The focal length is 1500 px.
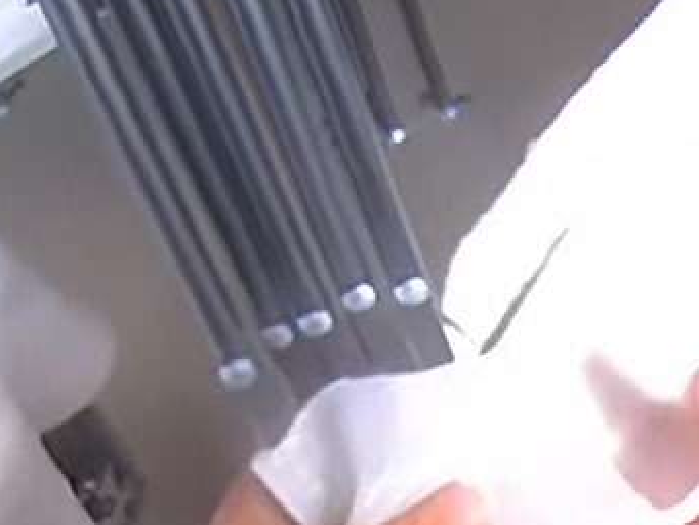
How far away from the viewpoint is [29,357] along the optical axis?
1.873 feet

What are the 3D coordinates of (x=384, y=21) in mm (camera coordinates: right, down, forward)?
(19, -133, 825)

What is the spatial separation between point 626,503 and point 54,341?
0.862 ft

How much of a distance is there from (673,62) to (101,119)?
18.35 inches

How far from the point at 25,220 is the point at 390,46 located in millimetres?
230

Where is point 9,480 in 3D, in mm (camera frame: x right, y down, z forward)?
(-116, 74, 525)

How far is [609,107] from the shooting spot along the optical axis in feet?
1.439

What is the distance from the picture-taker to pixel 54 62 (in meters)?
0.830

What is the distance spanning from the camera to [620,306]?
17.42 inches

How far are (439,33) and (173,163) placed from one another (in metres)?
0.557

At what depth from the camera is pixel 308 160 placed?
86.5 cm

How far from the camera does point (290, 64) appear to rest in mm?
831

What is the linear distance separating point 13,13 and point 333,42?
172 millimetres

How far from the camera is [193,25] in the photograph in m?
0.816

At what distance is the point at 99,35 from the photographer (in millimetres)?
824

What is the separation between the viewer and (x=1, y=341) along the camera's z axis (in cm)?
55.3

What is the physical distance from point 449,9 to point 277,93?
1.786 feet

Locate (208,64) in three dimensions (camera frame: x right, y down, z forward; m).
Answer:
(-0.078, -0.109, 0.830)
